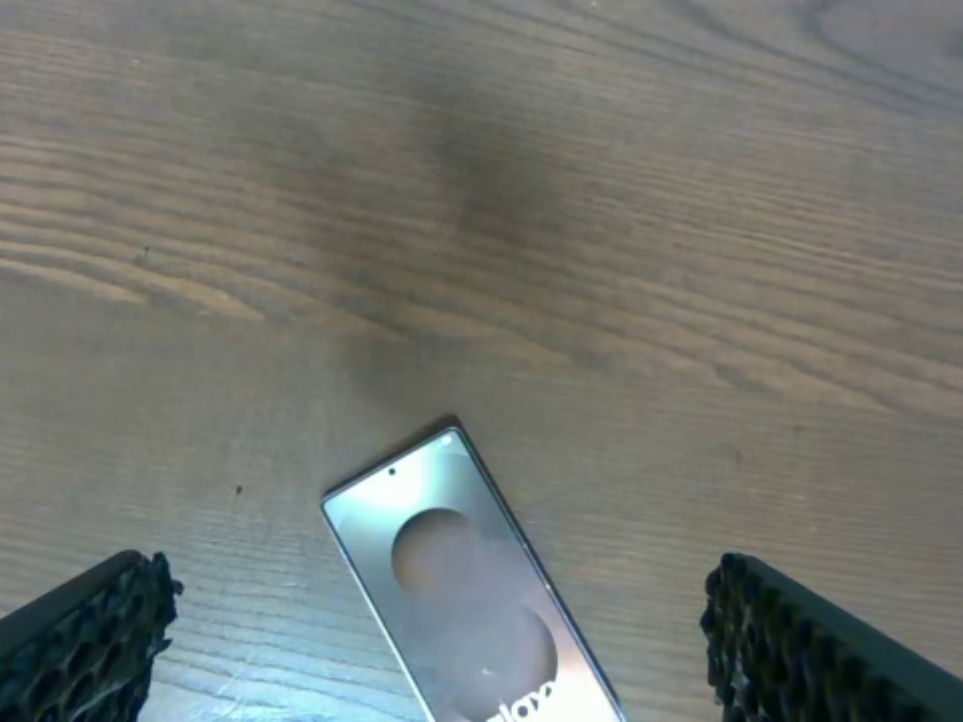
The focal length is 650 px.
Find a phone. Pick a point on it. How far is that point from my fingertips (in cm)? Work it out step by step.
Where the fingertips would meet: at (433, 592), depth ≈ 9.5 cm
Phone: at (500, 664), depth ≈ 30.9 cm
Forward = object depth - fingertip depth = 30.9 - 9.5 = 21.4 cm
Right of the fingertips ≈ 3.0 cm
Down from the fingertips ≈ 11.1 cm
Straight-line distance = √(forward² + right² + down²) = √(21.4² + 3.0² + 11.1²) = 24.3 cm
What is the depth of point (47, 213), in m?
0.334
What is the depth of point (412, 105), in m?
0.367
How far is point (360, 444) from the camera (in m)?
0.325
